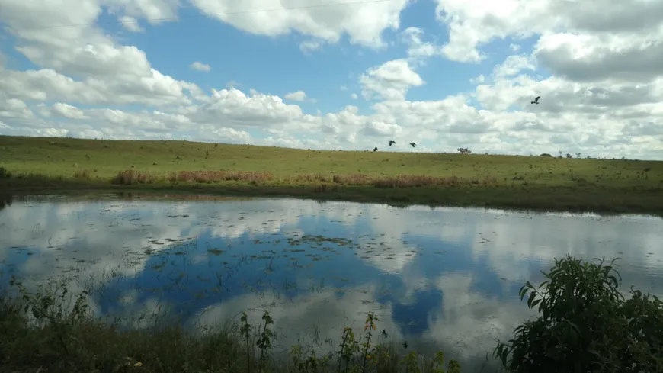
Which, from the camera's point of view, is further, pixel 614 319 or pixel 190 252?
pixel 190 252

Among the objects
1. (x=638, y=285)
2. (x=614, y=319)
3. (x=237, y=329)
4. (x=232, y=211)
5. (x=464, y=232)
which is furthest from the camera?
(x=232, y=211)

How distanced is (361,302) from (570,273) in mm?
5267

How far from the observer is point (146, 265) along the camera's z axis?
12.1 m

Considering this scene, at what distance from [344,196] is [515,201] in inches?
472

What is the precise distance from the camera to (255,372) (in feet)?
19.0

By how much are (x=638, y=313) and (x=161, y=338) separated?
6.28m

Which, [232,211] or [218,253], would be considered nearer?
[218,253]

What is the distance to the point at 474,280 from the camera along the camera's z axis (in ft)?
38.0

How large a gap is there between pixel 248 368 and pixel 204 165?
2102 inches

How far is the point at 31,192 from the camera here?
28938mm

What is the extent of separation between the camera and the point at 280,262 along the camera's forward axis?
13008 mm

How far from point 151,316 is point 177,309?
2.30 feet

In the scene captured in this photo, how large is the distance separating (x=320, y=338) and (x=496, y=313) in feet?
13.5

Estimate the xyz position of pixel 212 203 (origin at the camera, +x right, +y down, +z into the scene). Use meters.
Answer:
(-7.64, 1.07, 27.06)

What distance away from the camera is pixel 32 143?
63938 mm

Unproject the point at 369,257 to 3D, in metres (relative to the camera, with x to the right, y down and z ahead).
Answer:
(1.26, 2.33, 13.88)

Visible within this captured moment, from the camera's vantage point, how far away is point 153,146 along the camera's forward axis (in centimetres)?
7438

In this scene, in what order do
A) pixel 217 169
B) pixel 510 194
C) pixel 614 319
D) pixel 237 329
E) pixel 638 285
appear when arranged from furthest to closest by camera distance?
pixel 217 169 > pixel 510 194 > pixel 638 285 > pixel 237 329 > pixel 614 319

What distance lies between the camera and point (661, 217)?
78.2 ft

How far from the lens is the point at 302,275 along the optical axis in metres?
11.6

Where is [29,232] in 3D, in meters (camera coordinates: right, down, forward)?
(-11.65, 1.76, 16.30)

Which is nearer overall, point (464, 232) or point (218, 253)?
point (218, 253)
